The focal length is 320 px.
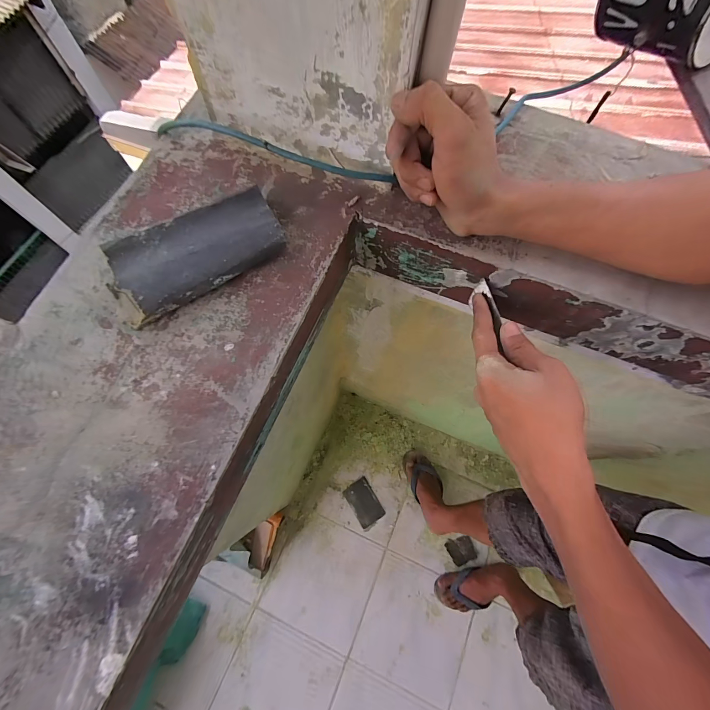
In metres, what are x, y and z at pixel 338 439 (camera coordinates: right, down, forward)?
(-0.058, 0.294, 1.110)

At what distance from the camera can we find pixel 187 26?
0.803 ft

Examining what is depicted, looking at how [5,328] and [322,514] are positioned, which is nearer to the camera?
[5,328]

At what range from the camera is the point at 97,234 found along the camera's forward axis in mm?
285

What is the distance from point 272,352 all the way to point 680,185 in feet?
1.110

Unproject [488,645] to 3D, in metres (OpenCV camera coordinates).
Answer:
(0.383, 0.833, 0.913)

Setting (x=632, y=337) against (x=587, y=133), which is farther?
(x=587, y=133)

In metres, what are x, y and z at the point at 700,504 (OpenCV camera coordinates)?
(0.771, 0.335, 0.710)

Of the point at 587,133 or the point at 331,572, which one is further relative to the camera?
the point at 331,572

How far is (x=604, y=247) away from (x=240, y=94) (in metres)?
0.339

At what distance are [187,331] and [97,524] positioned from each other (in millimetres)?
146

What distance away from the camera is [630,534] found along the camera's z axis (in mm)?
396

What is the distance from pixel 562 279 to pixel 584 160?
0.502 feet

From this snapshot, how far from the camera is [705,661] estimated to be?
0.182 meters

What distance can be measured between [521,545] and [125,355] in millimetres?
693

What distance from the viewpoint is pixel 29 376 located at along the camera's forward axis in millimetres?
243

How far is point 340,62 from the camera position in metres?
0.231

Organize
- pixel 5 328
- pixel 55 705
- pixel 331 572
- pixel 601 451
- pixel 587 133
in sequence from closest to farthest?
pixel 55 705 < pixel 5 328 < pixel 587 133 < pixel 601 451 < pixel 331 572

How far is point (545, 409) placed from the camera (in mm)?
234

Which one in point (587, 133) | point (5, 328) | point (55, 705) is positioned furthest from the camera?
point (587, 133)

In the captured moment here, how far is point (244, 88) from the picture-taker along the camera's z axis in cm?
27.4

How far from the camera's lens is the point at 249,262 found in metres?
0.266

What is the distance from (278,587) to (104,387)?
99.0 centimetres
